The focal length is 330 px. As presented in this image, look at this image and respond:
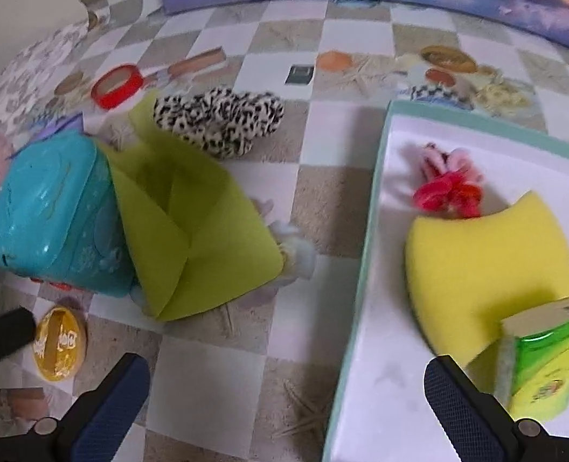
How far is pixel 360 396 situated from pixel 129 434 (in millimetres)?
145

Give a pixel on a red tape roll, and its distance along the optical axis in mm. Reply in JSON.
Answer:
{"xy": [116, 84], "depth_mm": 281}

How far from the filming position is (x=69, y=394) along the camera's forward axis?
0.177 metres

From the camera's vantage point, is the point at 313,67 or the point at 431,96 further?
the point at 313,67

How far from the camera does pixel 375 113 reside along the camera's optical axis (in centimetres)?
22.6

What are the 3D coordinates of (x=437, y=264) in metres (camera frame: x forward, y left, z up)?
(0.145, -0.073, -0.015)

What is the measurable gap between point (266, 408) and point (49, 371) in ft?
0.497

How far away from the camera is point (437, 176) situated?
174 mm

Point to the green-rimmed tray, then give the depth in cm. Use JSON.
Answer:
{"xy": [384, 364], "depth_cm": 15.8}

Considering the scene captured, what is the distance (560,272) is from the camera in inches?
5.09

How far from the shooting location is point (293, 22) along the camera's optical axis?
0.290 meters

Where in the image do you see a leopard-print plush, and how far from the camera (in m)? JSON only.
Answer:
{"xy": [219, 116], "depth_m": 0.207}

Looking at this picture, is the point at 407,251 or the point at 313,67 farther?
the point at 313,67

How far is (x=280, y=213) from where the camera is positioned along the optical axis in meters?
0.206

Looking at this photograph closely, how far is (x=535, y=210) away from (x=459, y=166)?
0.170 ft

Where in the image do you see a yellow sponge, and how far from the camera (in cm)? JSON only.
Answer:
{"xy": [487, 256], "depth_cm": 14.1}

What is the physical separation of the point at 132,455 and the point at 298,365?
124 millimetres

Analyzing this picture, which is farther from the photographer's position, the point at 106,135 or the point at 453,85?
the point at 106,135

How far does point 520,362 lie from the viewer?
0.351 feet

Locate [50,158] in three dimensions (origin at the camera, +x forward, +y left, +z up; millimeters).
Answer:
(143, 125, 42)

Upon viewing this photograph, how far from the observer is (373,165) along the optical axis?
8.22 inches
